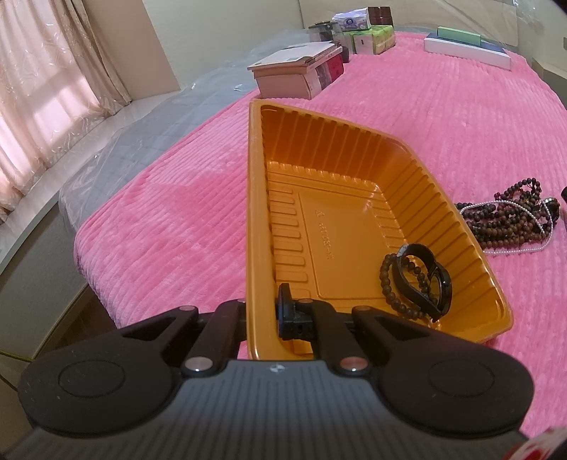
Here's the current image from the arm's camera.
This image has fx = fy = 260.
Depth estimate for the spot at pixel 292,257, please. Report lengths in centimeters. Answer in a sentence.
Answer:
Along the camera's viewing axis, the spot at pixel 292,257 is 21.1 centimeters out.
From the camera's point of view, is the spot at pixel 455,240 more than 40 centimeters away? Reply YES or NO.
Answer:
NO
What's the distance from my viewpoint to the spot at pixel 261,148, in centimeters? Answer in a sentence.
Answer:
The distance from the camera to the spot at pixel 261,148 is 19.6 centimeters.
